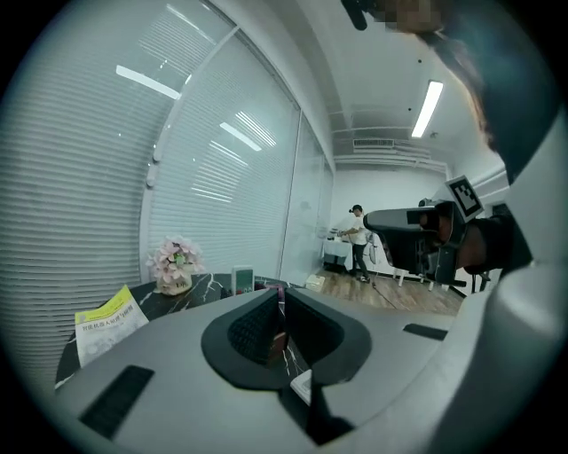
The surface at (x=212, y=239) and the surface at (x=177, y=159): which is further from the camera? the surface at (x=212, y=239)
distance from camera to the surface at (x=189, y=222)? approx. 53.9 cm
Distance of the surface at (x=303, y=133) from the lens? approx. 141.8 cm
